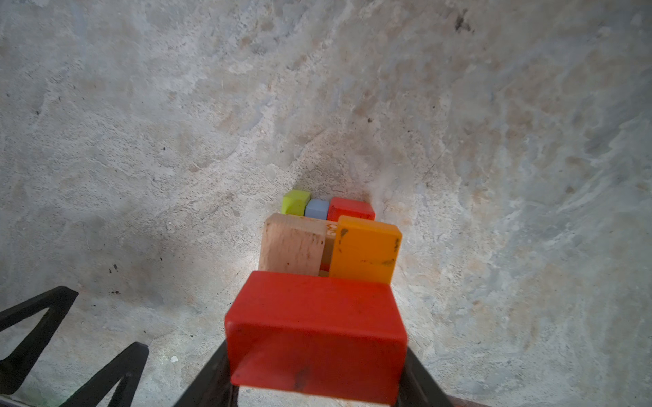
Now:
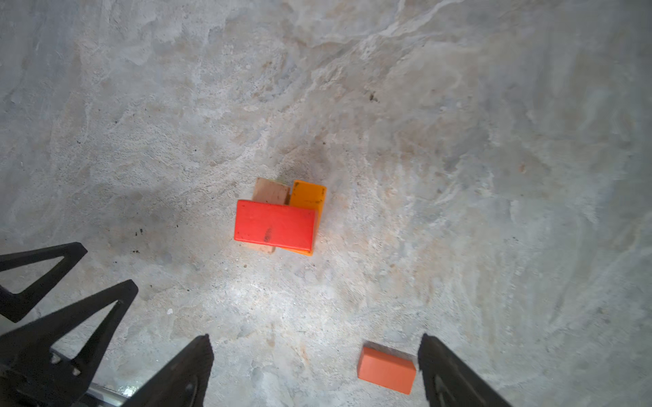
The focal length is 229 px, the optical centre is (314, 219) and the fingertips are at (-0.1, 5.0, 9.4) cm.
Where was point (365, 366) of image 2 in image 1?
out of view
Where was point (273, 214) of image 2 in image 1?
[302, 310]
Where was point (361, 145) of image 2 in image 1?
[435, 118]
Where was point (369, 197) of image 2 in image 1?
[445, 206]
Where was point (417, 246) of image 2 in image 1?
[520, 275]
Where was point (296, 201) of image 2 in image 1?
[344, 265]
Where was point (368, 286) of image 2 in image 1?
[437, 329]
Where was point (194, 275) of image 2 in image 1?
[196, 319]
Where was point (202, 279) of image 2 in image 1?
[207, 323]
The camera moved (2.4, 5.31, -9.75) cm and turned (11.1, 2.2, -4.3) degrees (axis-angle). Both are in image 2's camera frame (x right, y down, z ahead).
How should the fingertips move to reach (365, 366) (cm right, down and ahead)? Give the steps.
In image 1: out of view, so can't triangulate
Depth ≈ 26.2 cm
Right of the camera ≈ 5.9 cm
Down from the camera ≈ 15.7 cm
Offset = (right, down, depth) - fingertips = (5.9, 15.7, 26.2) - (-0.1, 5.0, 9.4) = (6.0, 10.7, 16.8) cm
Between the fingers? no
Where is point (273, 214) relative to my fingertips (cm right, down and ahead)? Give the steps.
In image 1: (302, 310)
Lens distortion: small
Without the rotation = (302, 310) rotated by (-11.1, -2.2, 4.3) degrees = (282, 365)
Shift in y = 365 - 214 = 151 px
Pixels from centre = 365 - 219 = 146 px
Depth = (focal length × move down - pixels from centre × move ahead) / shift = (229 × 5.31 - 146 × (-9.75)) / 151 = (1215.99 - (-1423.5)) / 151 = 2639.49 / 151 = 17.5 cm
Right of the camera = (x - centre x) × depth / focal length = (273 - 314) × 17.5 / 229 = -3.1 cm
Down from the camera = (y - centre y) × depth / focal length = (214 - 219) × 17.5 / 229 = -0.4 cm
Offset = (right, down, depth) - fingertips = (-3.1, -0.4, 17.5) - (-0.1, 5.0, 9.4) = (-3.0, -5.4, 8.1) cm
Between the fingers? no
